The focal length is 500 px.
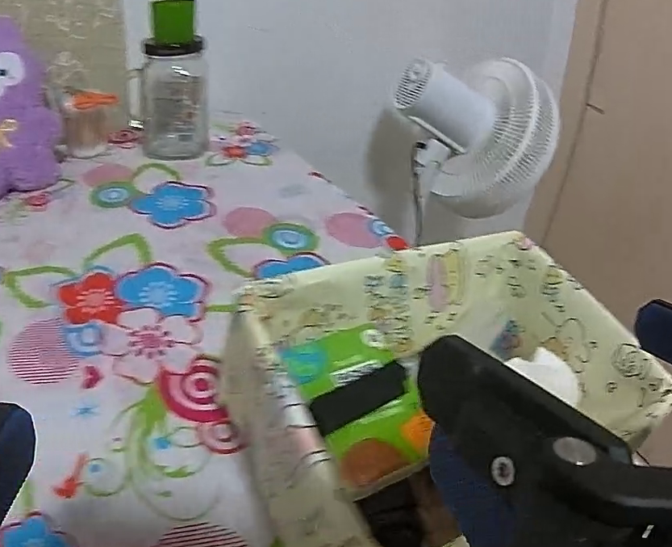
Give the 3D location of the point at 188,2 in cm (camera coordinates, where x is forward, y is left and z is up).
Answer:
(46.1, 14.6, 29.3)

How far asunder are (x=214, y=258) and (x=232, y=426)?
169 mm

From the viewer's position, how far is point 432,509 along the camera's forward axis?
0.226m

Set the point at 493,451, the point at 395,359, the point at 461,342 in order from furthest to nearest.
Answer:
1. the point at 395,359
2. the point at 461,342
3. the point at 493,451

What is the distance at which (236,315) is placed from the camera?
21.9 centimetres

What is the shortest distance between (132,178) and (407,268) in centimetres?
36.0

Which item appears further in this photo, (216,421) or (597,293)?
(597,293)

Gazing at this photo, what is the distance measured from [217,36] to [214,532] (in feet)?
2.054

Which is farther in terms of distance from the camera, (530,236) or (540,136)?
(530,236)

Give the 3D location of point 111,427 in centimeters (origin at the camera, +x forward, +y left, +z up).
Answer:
(26.1, 12.8, -9.2)

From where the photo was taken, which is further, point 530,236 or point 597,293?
point 530,236

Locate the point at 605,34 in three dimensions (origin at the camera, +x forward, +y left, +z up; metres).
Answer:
(0.954, -0.669, 0.542)

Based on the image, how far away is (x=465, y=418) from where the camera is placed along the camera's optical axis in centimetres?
8.7

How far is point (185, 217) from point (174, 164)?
12.3 centimetres

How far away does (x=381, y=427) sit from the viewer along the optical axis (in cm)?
20.0

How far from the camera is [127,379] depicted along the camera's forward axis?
291 millimetres

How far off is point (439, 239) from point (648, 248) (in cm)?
54.5

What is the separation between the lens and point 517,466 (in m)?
0.072

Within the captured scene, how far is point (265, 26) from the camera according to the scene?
2.169ft

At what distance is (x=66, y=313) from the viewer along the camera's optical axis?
12.80 inches

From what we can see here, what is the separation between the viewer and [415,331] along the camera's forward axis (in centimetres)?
30.0

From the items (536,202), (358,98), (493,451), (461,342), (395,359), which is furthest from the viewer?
(536,202)

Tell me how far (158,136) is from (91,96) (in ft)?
0.304
